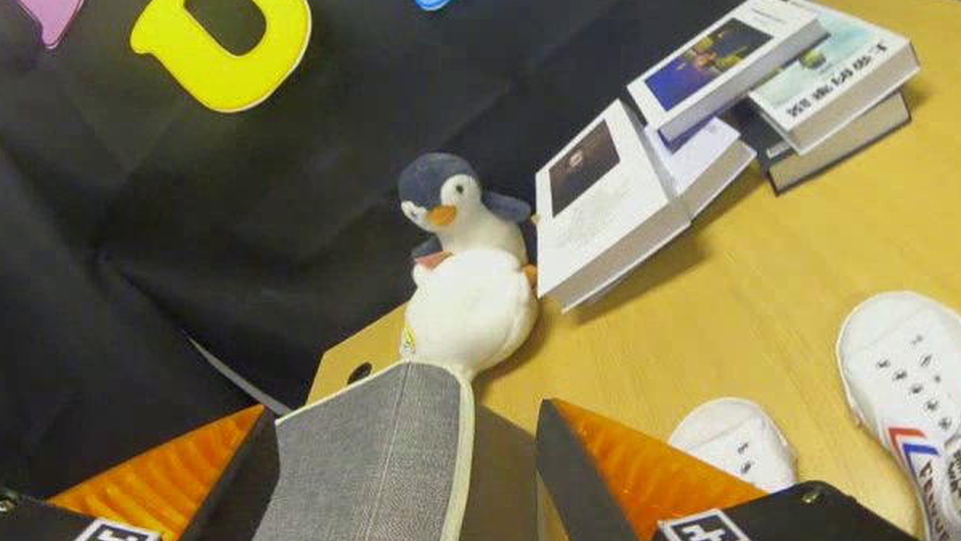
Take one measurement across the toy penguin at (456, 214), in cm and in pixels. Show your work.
True size ~ 15.0 cm
Endpoints: (407, 217), (529, 212)
Size in the image = sqrt((529 - 407)**2 + (217 - 212)**2) = 122 px
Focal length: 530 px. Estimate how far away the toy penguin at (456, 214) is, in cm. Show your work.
Depth = focal length * true size / size in the image = 530 * 15.0 / 122 = 65.2 cm
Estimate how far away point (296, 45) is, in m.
0.802
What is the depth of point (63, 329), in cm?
87.3
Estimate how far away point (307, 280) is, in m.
1.012
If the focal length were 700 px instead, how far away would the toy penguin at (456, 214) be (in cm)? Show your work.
Depth = focal length * true size / size in the image = 700 * 15.0 / 122 = 86.1 cm
